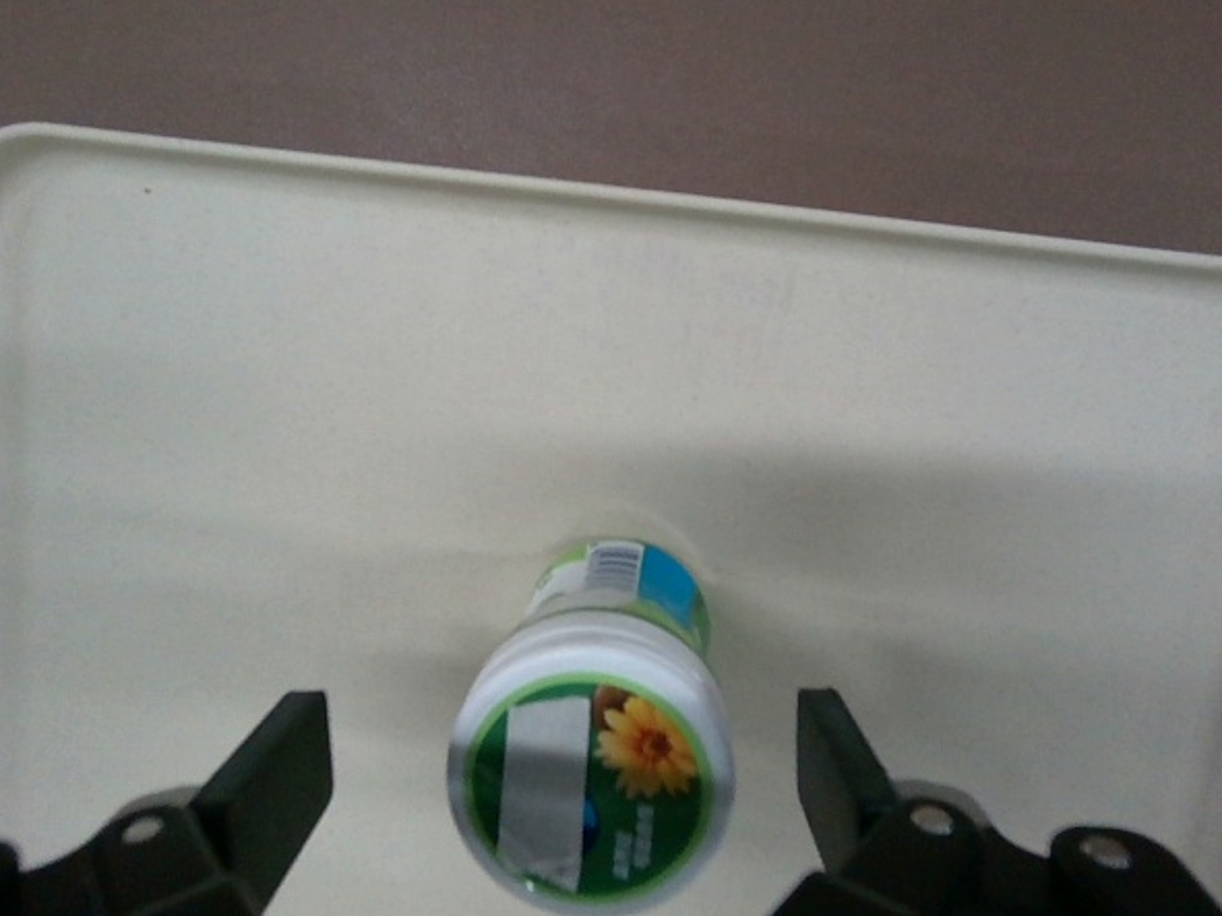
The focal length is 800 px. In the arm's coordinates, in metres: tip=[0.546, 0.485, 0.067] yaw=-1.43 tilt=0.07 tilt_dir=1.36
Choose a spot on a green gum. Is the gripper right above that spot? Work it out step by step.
Green gum: at (592, 774)
Going straight down, the gripper lands at: (567, 696)
Offset right in the picture ≈ 0.005 m
Offset up in the picture ≈ -0.013 m
Picture right, in the arm's axes = (cos(yaw), sin(yaw)) = (cos(-1.43), sin(-1.43)) = (0.140, -0.990)
Picture up, in the arm's axes = (-sin(yaw), cos(yaw)) = (0.990, 0.140)
Move = offset right × picture right + offset up × picture up = 0.005 × (0.140, -0.990) + (-0.013) × (0.990, 0.140) = (-0.012, -0.007) m
Target = tip + move = (0.546, 0.485) + (-0.012, -0.007) = (0.534, 0.478) m
Length of the move = √((-0.012)² + (-0.007)²) = 0.014 m
Lined up (within 0.02 m)? 0.014 < 0.02, so yes
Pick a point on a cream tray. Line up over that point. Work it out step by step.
Cream tray: at (259, 340)
Going straight down, the gripper lands at: (567, 696)
Offset right in the picture ≈ -0.099 m
Offset up in the picture ≈ 0.072 m
Picture right, in the arm's axes = (cos(yaw), sin(yaw)) = (cos(-1.43), sin(-1.43)) = (0.140, -0.990)
Picture up, in the arm's axes = (-sin(yaw), cos(yaw)) = (0.990, 0.140)
Move = offset right × picture right + offset up × picture up = -0.099 × (0.140, -0.990) + 0.072 × (0.990, 0.140) = (0.057, 0.108) m
Target = tip + move = (0.546, 0.485) + (0.057, 0.108) = (0.603, 0.593) m
Length of the move = √(0.057² + 0.108²) = 0.122 m
Lined up before moving (within 0.02 m)? 0.122 ≥ 0.02, so no
